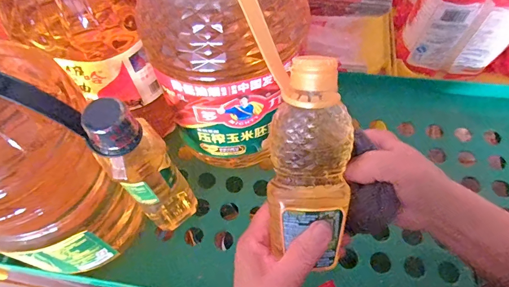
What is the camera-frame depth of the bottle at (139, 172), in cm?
34.9
